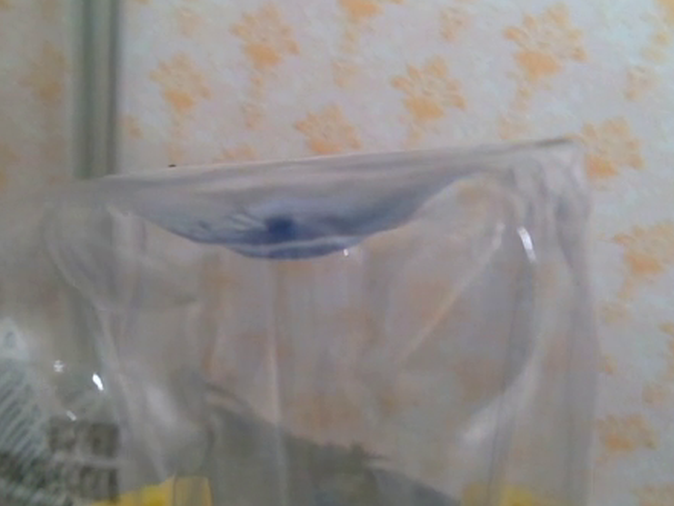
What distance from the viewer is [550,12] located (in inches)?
17.35

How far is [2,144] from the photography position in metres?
0.49

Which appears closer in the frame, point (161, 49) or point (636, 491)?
point (161, 49)

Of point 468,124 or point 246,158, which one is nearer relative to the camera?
point 468,124

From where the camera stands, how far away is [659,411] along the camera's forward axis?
0.55 m

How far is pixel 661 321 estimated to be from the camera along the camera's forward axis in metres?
0.52

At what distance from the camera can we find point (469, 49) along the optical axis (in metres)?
0.47

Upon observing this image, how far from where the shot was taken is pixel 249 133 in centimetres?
55.2

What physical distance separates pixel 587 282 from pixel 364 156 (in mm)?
221

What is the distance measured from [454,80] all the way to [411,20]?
56mm

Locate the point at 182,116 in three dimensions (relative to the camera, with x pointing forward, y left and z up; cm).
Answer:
(56.4, 14.4, 12.6)

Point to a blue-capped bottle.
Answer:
(307, 422)

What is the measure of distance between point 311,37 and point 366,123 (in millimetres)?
82

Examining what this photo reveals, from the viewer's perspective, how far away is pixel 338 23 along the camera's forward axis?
48.7 centimetres

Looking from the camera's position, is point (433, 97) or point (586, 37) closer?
point (586, 37)

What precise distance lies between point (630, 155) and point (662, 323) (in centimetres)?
15.5

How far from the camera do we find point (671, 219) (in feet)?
1.56

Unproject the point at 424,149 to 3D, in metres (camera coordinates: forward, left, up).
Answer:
(0.512, -0.073, 0.087)
